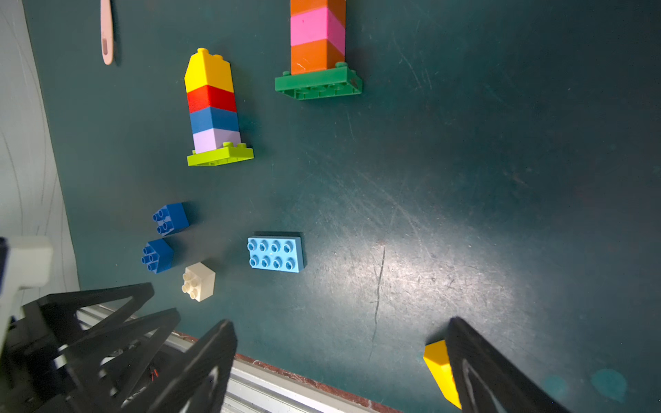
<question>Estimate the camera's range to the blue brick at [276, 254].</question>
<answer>23.9cm</answer>
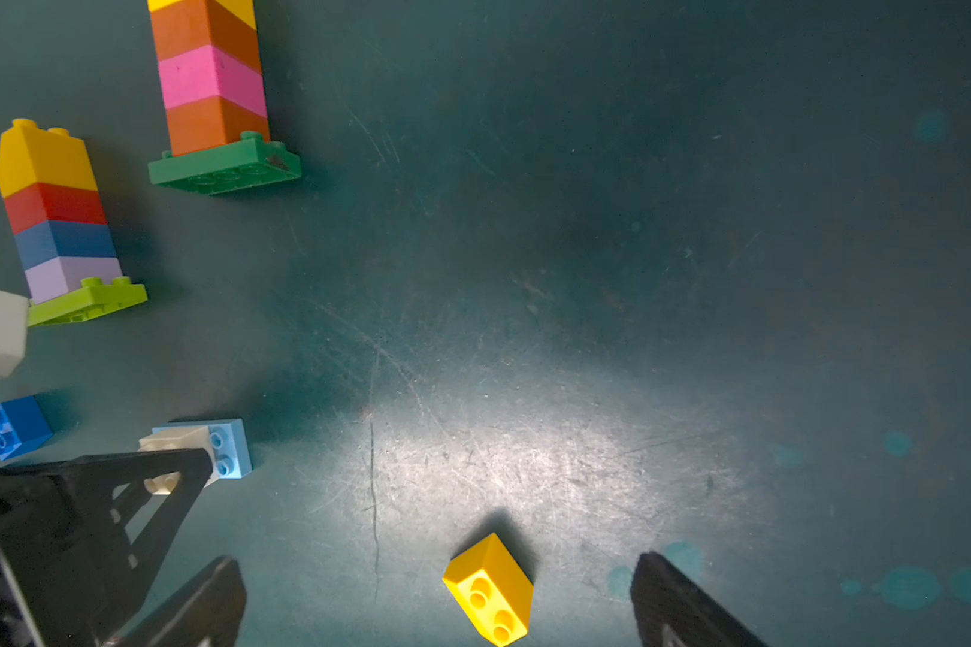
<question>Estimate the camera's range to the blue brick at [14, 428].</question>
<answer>28.3cm</answer>
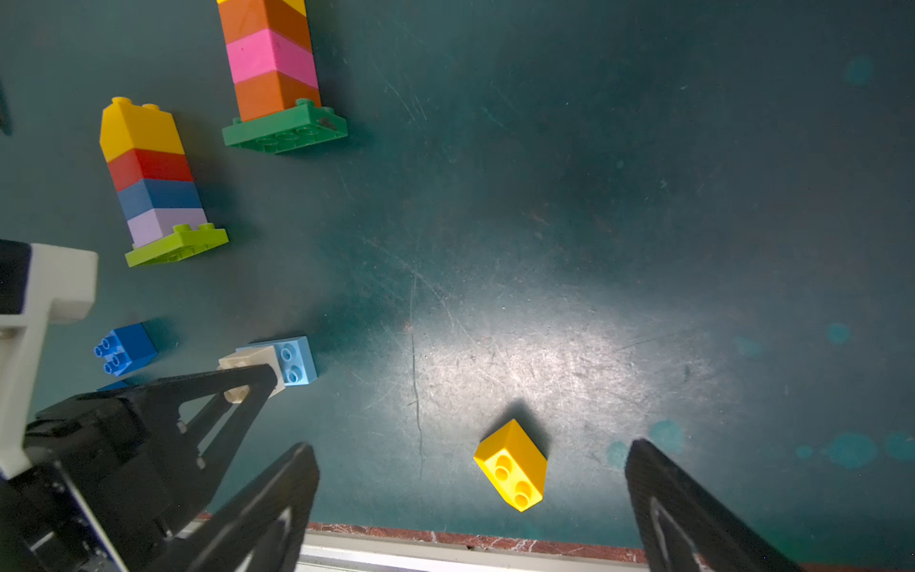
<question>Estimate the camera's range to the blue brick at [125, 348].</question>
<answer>28.0cm</answer>
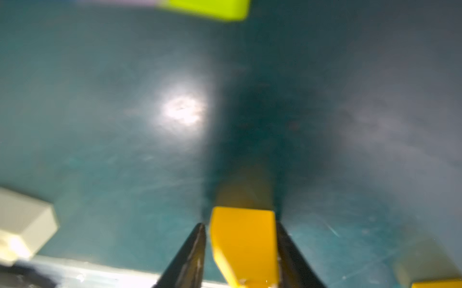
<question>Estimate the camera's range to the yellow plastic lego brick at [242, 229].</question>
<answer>7.9cm</answer>
